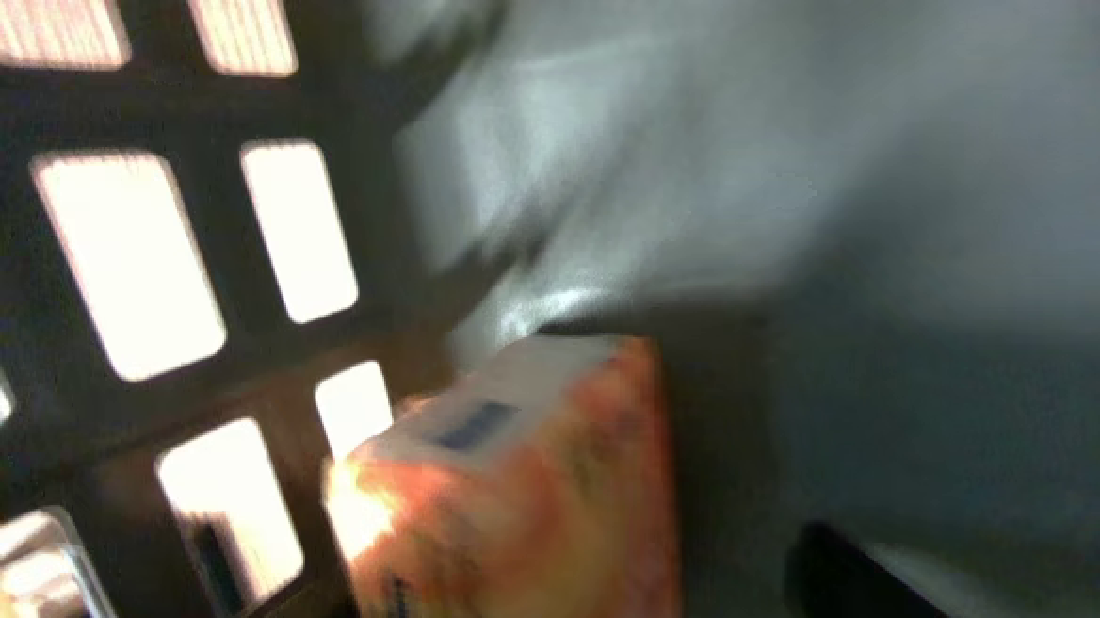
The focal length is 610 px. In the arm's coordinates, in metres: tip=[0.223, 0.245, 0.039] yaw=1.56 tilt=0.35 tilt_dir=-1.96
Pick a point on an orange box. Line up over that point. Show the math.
Orange box: pixel (530, 509)
Going straight down, the gripper lands at: (601, 556)
Error right in the picture ≈ -0.001 m
Error up in the picture ≈ 0.022 m
Picture right, in the arm's axes = (cos(yaw), sin(yaw)) = (cos(1.56), sin(1.56)) = (0.011, 1.000)
Picture up, in the arm's axes = (-sin(yaw), cos(yaw)) = (-1.000, 0.011)
Move = error right × picture right + error up × picture up = -0.001 × (0.011, 1.000) + 0.022 × (-1.000, 0.011) = (-0.022, -0.001) m
New position = tip + move = (0.223, 0.245) + (-0.022, -0.001) = (0.201, 0.244) m
Distance to move = √((-0.022)² + (-0.001)²) = 0.022 m
Lined up before the move (within 0.02 m)? 0.022 ≥ 0.02, so no
